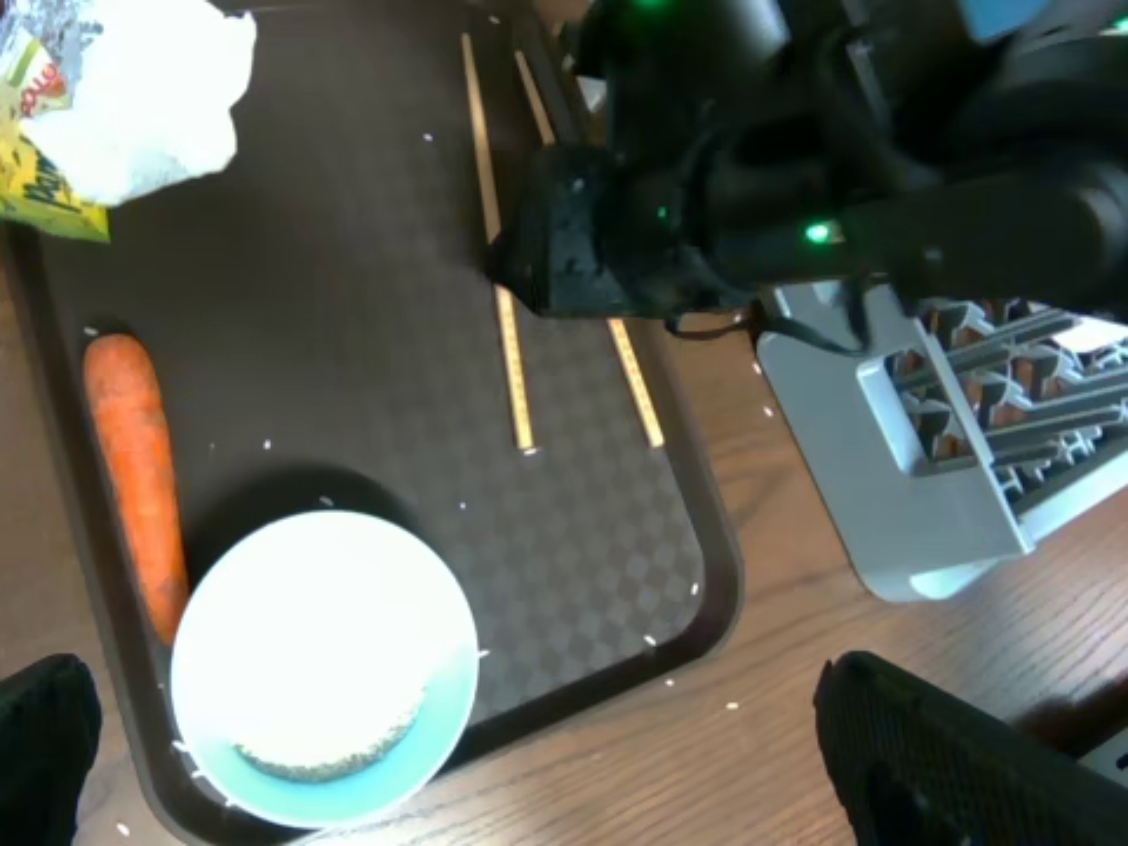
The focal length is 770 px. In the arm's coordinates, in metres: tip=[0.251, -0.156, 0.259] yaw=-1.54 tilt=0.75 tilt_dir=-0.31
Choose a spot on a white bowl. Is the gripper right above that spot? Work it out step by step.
White bowl: pixel (332, 588)
Spot straight below the gripper: (286, 638)
Gap right in the image: about 0.018 m
Gap up in the image: about 0.021 m
Image right, in the arm's axes = (cos(yaw), sin(yaw)) = (cos(-1.54), sin(-1.54)) = (0.031, -1.000)
Image up, in the arm's axes = (-sin(yaw), cos(yaw)) = (1.000, 0.031)
Move = gap right * image right + gap up * image up = 0.018 * (0.031, -1.000) + 0.021 * (1.000, 0.031) = (0.022, -0.017) m
Target = tip + move = (0.251, -0.156) + (0.022, -0.017) = (0.273, -0.173) m
Length of the move = sqrt(0.022^2 + (-0.017)^2) = 0.028 m
Lined up (within 0.02 m)? 0.028 >= 0.02, so no
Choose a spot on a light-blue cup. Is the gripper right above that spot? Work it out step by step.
Light-blue cup: pixel (332, 802)
Spot straight below the gripper: (286, 638)
Gap right in the image: about 0.020 m
Gap up in the image: about -0.063 m
Image right, in the arm's axes = (cos(yaw), sin(yaw)) = (cos(-1.54), sin(-1.54)) = (0.031, -1.000)
Image up, in the arm's axes = (-sin(yaw), cos(yaw)) = (1.000, 0.031)
Move = gap right * image right + gap up * image up = 0.020 * (0.031, -1.000) + (-0.063) * (1.000, 0.031) = (-0.062, -0.022) m
Target = tip + move = (0.251, -0.156) + (-0.062, -0.022) = (0.189, -0.178) m
Length of the move = sqrt((-0.062)^2 + (-0.022)^2) = 0.066 m
Lined up (within 0.02 m)? 0.066 >= 0.02, so no
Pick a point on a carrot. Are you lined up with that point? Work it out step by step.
Carrot: pixel (123, 395)
Spot straight below the gripper: (286, 638)
Gap right in the image: about -0.074 m
Gap up in the image: about 0.098 m
Image right, in the arm's axes = (cos(yaw), sin(yaw)) = (cos(-1.54), sin(-1.54)) = (0.031, -1.000)
Image up, in the arm's axes = (-sin(yaw), cos(yaw)) = (1.000, 0.031)
Move = gap right * image right + gap up * image up = -0.074 * (0.031, -1.000) + 0.098 * (1.000, 0.031) = (0.096, 0.077) m
Target = tip + move = (0.251, -0.156) + (0.096, 0.077) = (0.347, -0.079) m
Length of the move = sqrt(0.096^2 + 0.077^2) = 0.123 m
Lined up (within 0.02 m)? 0.123 >= 0.02, so no
